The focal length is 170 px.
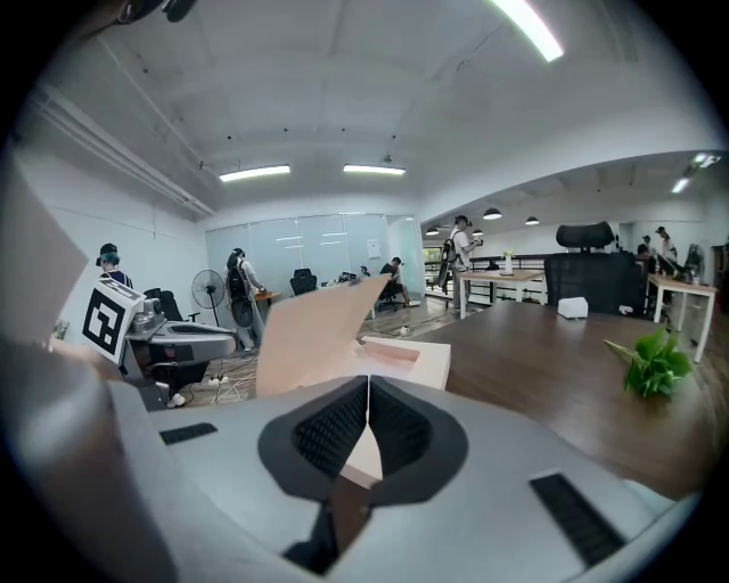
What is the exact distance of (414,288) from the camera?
481.7 cm

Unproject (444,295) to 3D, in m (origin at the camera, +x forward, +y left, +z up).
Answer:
(4.265, -2.003, -0.092)

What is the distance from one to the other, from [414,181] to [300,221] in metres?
3.358

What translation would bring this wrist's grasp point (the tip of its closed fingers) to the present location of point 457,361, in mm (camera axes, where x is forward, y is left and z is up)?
(305, -246, -133)

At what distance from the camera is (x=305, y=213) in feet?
11.934

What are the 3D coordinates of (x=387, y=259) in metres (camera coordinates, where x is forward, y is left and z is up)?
(4.354, -0.512, 0.847)

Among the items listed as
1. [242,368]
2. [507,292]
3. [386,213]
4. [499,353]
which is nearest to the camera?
[499,353]

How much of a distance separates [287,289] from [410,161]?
14.036ft

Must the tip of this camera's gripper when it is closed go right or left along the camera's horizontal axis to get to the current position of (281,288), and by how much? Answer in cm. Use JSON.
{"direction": "left", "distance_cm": 190.6}

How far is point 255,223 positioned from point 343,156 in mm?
2477

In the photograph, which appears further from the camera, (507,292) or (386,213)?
(386,213)

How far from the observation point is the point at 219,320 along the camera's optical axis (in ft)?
10.024

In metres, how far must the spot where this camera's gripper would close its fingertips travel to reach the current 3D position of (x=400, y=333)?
2.495

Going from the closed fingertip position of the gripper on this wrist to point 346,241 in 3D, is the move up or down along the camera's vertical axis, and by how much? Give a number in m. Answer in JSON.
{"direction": "up", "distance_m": 1.245}

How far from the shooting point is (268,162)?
2872 mm

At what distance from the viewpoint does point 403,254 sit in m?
4.647

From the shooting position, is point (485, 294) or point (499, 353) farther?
point (485, 294)

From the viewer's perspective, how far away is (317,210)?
12.175ft

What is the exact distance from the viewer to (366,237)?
4.131 metres

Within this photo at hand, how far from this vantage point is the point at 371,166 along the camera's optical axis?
8.929 ft

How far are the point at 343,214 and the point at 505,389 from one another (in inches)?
168.14

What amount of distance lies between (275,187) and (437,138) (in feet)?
12.451

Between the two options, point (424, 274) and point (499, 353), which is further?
point (424, 274)

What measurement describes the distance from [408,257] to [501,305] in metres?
4.091

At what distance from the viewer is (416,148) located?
3157mm

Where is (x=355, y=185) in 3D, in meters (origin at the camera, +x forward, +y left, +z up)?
(3.916, 0.301, 2.694)

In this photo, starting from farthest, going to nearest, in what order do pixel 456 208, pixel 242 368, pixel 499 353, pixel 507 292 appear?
pixel 456 208, pixel 507 292, pixel 242 368, pixel 499 353
